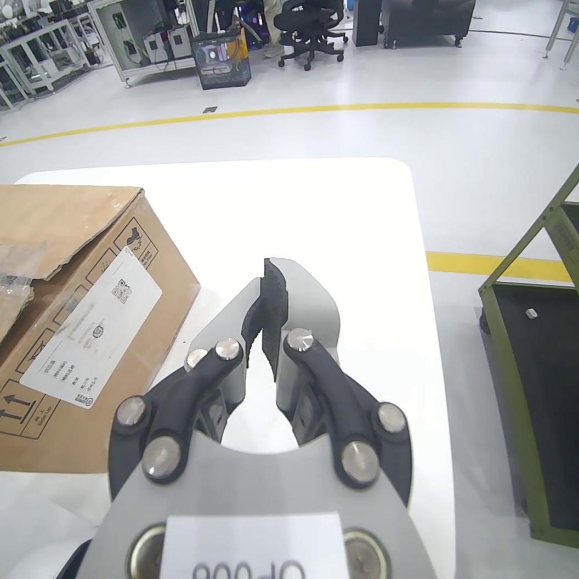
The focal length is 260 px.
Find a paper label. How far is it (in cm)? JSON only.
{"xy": [75, 364], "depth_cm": 20.5}
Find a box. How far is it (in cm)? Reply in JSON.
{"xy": [39, 278], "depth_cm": 17.9}
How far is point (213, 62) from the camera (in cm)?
232.4
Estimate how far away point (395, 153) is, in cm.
148.4
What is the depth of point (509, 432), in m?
0.680
